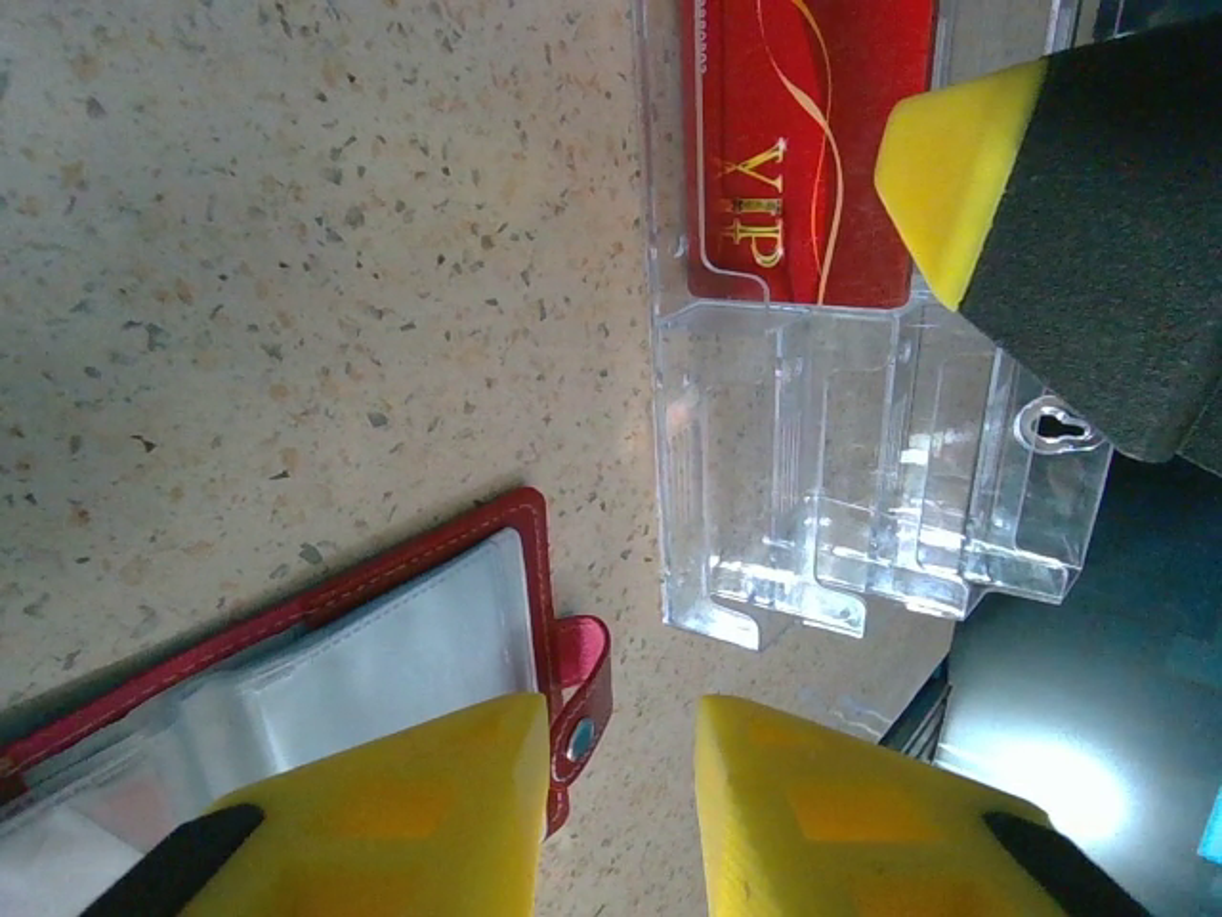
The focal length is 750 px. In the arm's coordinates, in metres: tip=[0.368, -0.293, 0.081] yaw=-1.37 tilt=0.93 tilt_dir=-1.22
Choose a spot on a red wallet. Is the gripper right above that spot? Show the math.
Red wallet: at (569, 644)
Spot straight below the gripper: (322, 573)
Error right in the image ≈ 0.057 m
Error up in the image ≈ -0.042 m
Image right, in the arm's axes = (cos(yaw), sin(yaw)) = (cos(-1.37), sin(-1.37)) = (0.199, -0.980)
Image up, in the arm's axes = (-sin(yaw), cos(yaw)) = (0.980, 0.199)
Move = error right * image right + error up * image up = 0.057 * (0.199, -0.980) + (-0.042) * (0.980, 0.199) = (-0.030, -0.064) m
Target = tip + move = (0.368, -0.293) + (-0.030, -0.064) = (0.338, -0.357) m
Distance to move = sqrt((-0.030)^2 + (-0.064)^2) = 0.071 m
Lined up (within 0.02 m)? 0.071 >= 0.02, so no
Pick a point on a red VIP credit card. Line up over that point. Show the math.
Red VIP credit card: at (795, 85)
Spot straight below the gripper: (322, 573)
Error right in the image ≈ 0.110 m
Error up in the image ≈ 0.085 m
Image right, in the arm's axes = (cos(yaw), sin(yaw)) = (cos(-1.37), sin(-1.37)) = (0.199, -0.980)
Image up, in the arm's axes = (-sin(yaw), cos(yaw)) = (0.980, 0.199)
Move = error right * image right + error up * image up = 0.110 * (0.199, -0.980) + 0.085 * (0.980, 0.199) = (0.105, -0.091) m
Target = tip + move = (0.368, -0.293) + (0.105, -0.091) = (0.473, -0.384) m
Distance to move = sqrt(0.105^2 + (-0.091)^2) = 0.139 m
Lined up before moving (within 0.02 m)? 0.139 >= 0.02, so no
